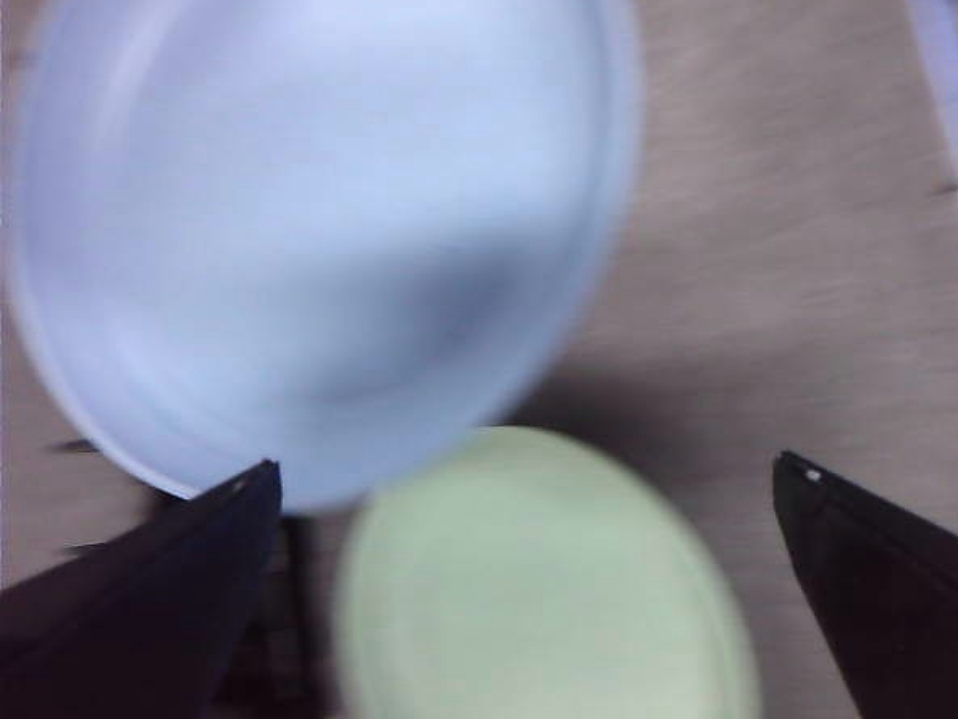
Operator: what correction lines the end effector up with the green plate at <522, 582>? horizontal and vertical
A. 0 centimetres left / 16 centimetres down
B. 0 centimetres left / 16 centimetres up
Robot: A.
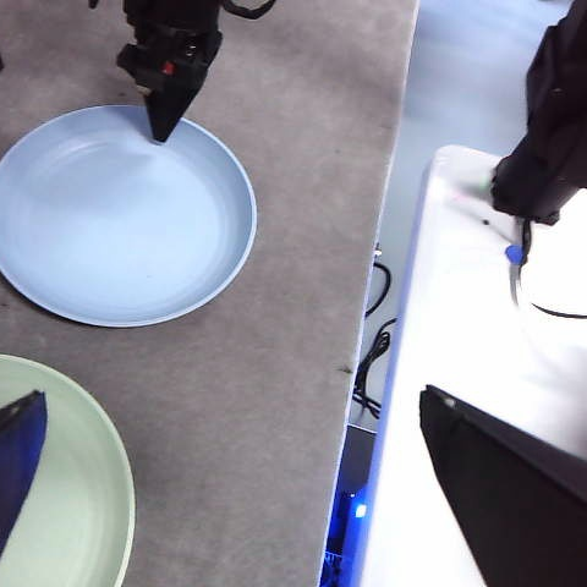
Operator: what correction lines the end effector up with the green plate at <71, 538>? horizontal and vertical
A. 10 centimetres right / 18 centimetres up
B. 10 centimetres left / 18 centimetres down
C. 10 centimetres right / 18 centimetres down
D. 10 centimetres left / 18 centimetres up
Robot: B.
